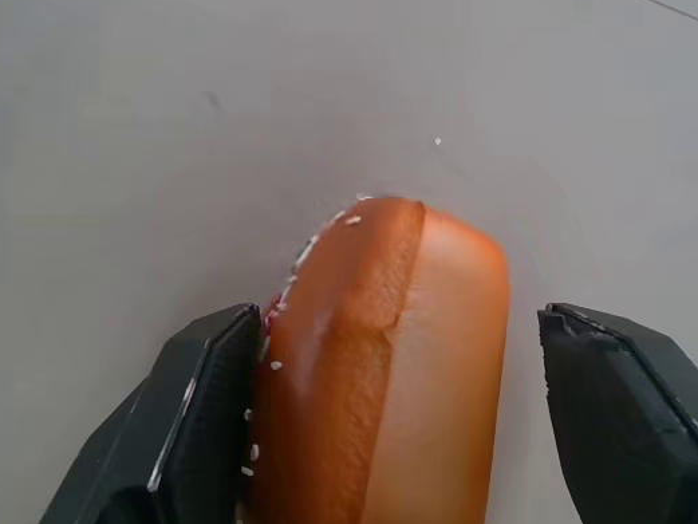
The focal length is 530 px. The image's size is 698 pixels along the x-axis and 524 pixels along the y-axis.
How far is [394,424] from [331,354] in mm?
14

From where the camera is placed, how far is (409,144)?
15.4 centimetres

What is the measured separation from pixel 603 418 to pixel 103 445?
65 millimetres

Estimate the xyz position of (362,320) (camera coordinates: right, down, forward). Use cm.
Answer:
(0.2, 0.9, 8.1)

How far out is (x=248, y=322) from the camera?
0.291 feet

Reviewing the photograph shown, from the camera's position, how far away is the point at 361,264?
88mm

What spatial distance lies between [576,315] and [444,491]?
36mm

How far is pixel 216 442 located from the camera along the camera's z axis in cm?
7.1

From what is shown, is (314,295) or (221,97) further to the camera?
(221,97)

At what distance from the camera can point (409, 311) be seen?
8.3cm

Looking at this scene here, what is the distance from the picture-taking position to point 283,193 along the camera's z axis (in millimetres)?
139

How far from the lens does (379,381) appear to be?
0.252 feet

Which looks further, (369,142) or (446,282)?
(369,142)

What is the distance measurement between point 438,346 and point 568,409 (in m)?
0.024

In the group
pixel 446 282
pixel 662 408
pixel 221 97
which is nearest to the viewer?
pixel 662 408

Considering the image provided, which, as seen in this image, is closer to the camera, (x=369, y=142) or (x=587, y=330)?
(x=587, y=330)

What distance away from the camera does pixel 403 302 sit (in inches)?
3.30

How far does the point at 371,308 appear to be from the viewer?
8.2cm

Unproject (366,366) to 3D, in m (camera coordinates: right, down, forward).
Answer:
(0.003, 0.015, 0.078)

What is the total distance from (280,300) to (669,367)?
64 millimetres

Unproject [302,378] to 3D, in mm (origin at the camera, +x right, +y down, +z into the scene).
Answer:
(-7, 18, 80)

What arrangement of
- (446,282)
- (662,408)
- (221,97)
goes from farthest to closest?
1. (221,97)
2. (446,282)
3. (662,408)

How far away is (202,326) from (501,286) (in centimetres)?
5.4
